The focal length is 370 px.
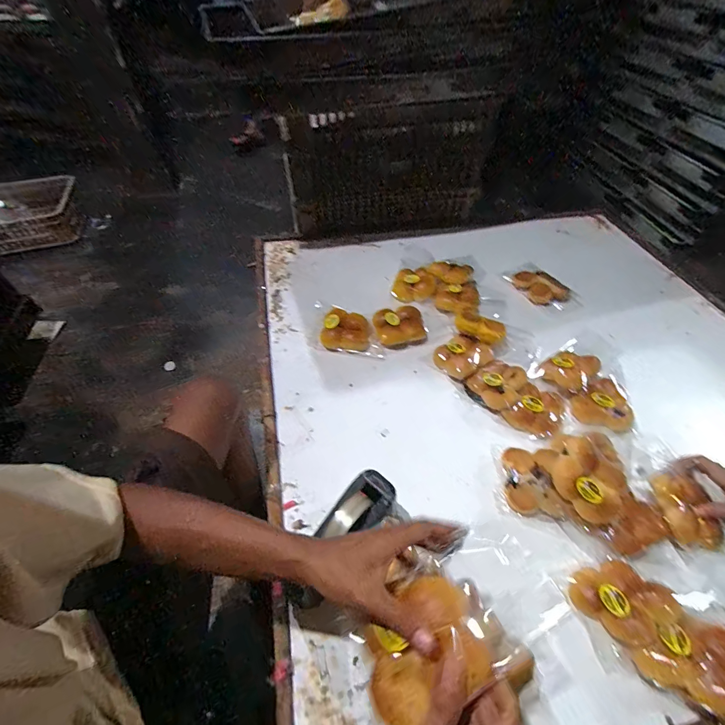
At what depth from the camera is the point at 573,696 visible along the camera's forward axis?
486 millimetres

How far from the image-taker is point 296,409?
2.527ft

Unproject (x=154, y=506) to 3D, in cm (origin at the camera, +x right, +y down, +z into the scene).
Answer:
(-21.3, 14.8, 37.8)

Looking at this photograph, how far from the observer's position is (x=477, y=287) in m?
0.99

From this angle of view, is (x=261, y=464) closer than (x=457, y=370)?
Yes

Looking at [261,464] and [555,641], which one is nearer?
[555,641]

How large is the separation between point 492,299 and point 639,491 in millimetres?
537

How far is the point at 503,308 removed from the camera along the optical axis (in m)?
0.95

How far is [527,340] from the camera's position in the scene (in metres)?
0.88

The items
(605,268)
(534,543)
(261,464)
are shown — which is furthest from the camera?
(605,268)

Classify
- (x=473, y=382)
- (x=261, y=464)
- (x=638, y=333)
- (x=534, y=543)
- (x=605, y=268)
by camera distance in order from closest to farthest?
(x=534, y=543) → (x=261, y=464) → (x=473, y=382) → (x=638, y=333) → (x=605, y=268)

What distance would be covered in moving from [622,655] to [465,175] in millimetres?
1244

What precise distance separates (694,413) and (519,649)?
645 millimetres

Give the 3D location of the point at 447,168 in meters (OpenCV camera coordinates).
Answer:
(0.265, -0.610, 1.154)

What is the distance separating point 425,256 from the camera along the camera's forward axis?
3.598ft

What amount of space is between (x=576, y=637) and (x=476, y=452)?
0.29 metres

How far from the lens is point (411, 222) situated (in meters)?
1.24

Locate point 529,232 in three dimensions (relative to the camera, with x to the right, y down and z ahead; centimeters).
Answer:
(54.8, -42.7, 120.5)

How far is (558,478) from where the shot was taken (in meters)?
0.60

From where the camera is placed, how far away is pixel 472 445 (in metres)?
0.71

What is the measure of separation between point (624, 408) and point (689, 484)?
0.544 feet

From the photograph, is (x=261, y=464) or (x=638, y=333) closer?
(x=261, y=464)

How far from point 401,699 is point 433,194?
1213 millimetres
